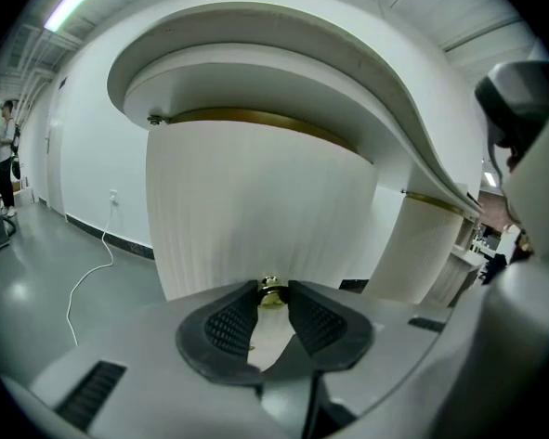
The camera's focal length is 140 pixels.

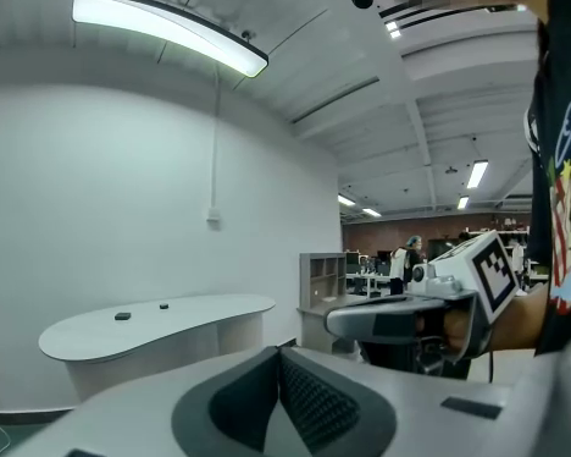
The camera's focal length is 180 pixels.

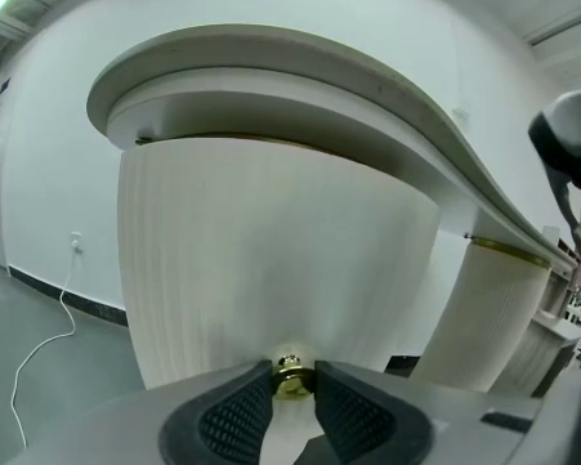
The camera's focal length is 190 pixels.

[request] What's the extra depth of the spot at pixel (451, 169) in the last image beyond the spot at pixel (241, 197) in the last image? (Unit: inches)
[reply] 1.7
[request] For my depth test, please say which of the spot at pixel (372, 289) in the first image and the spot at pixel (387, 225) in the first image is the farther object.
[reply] spot at pixel (387, 225) in the first image
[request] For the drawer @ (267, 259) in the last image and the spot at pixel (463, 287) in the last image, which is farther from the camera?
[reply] spot at pixel (463, 287) in the last image
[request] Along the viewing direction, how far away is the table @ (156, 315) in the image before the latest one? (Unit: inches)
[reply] 28.7
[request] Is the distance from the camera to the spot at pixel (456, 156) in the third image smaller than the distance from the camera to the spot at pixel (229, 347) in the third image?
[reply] No.
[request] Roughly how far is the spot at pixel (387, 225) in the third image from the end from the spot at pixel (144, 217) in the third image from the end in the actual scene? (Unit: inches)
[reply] 63.4
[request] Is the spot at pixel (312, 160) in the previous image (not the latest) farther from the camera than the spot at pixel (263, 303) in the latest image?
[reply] Yes.
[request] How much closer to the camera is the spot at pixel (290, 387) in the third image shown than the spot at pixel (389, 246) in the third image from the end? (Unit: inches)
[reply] 17.6
